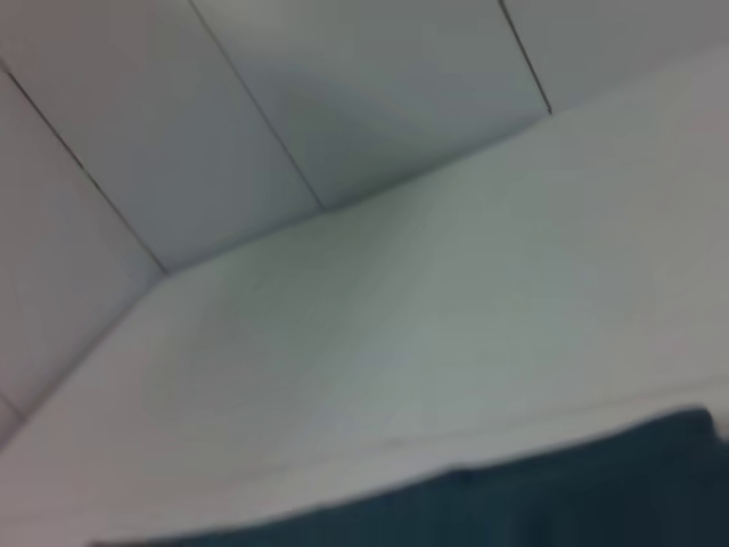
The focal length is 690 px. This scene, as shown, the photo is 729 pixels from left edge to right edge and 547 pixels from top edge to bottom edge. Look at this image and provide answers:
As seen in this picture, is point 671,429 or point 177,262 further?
point 177,262

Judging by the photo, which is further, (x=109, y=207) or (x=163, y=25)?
(x=109, y=207)

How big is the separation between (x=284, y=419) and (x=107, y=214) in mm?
731

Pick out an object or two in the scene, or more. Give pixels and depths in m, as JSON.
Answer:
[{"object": "shirt", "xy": [570, 506], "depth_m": 0.375}]

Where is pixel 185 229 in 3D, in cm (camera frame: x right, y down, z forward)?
(-32.2, -8.2, 119.8)

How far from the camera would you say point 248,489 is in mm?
562

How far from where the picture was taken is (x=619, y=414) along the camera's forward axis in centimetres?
41.8

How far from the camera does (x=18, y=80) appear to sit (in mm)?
1100

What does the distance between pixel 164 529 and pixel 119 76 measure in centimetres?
72.8

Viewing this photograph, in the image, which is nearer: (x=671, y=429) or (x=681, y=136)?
(x=671, y=429)

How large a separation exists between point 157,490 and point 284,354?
18.3 centimetres

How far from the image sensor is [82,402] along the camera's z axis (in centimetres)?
95.7

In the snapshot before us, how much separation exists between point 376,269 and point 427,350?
0.226 meters

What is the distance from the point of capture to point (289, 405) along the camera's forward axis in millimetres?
642

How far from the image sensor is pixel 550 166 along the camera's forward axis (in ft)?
2.572

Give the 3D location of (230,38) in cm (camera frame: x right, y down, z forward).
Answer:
(-19.5, -33.2, 96.5)

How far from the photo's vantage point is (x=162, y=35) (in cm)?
99.3

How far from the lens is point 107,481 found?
711 millimetres
